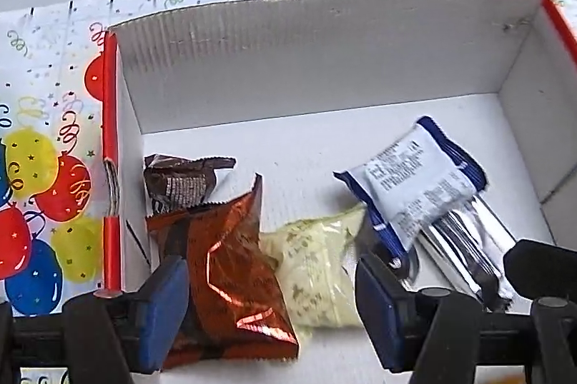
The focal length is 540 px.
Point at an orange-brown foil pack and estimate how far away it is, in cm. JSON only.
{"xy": [236, 317], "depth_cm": 25.8}
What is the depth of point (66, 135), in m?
0.38
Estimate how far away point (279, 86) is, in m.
0.36
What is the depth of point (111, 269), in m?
0.22
